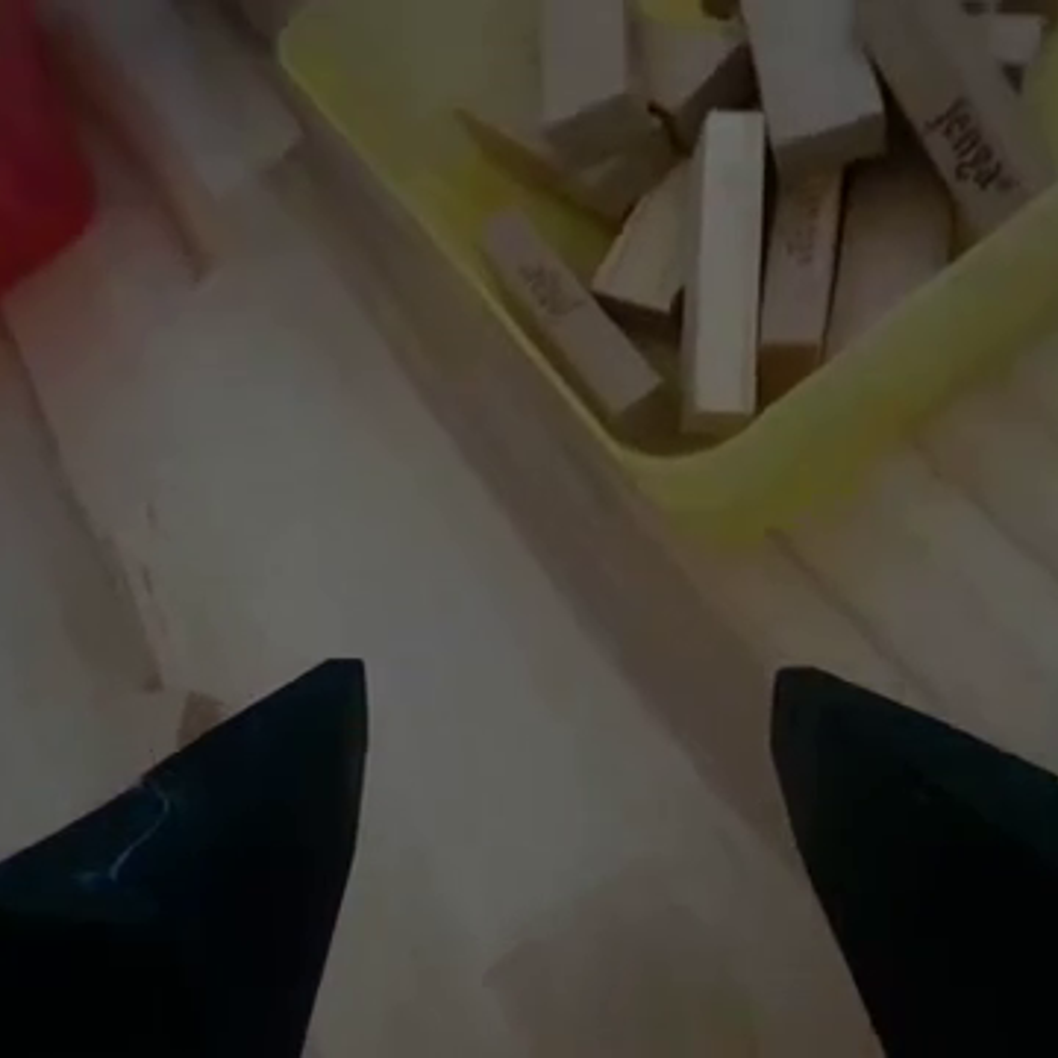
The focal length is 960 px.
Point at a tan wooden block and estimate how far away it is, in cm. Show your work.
Position in the image: (983, 136)
Endpoints: (914, 123), (1000, 73)
Size in the image = √((1000 − 914)² + (123 − 73)²) = 99 px
Actual size ≈ 2.1 cm
Depth = focal length × actual size ÷ size in the image = 960 × 2.1 ÷ 99 = 20.4 cm
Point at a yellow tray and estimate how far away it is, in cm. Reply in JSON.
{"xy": [386, 60], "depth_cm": 28.0}
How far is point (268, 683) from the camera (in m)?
0.266
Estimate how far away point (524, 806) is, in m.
0.229
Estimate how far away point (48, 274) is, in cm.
36.5
